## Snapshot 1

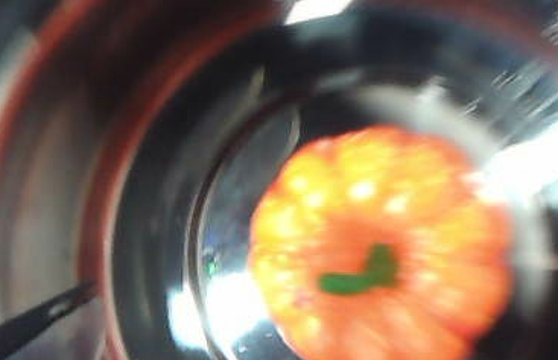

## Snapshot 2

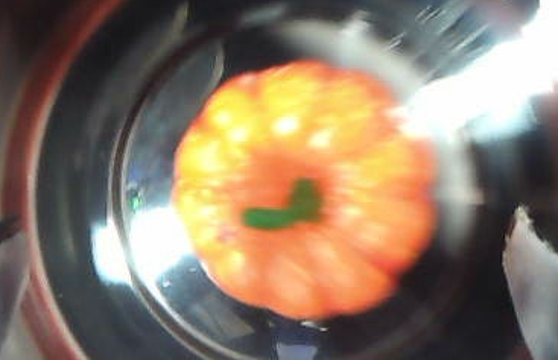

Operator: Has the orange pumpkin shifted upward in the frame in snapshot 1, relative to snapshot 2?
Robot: No.
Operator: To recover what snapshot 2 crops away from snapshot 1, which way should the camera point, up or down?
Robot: Up.
